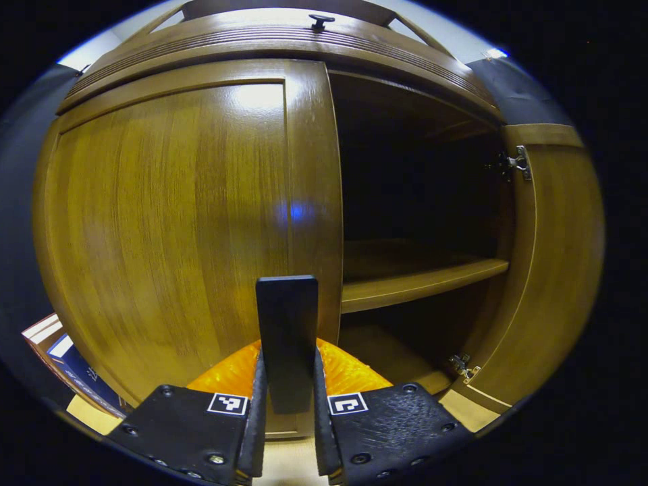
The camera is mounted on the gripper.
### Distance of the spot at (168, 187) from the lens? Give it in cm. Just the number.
10.4

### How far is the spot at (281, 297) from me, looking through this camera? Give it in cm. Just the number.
10.2

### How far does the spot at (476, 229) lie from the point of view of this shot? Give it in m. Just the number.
0.270

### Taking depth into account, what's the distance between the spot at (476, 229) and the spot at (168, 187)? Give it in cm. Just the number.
36.9

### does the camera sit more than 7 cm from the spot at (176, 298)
yes

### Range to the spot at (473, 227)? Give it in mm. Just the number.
275

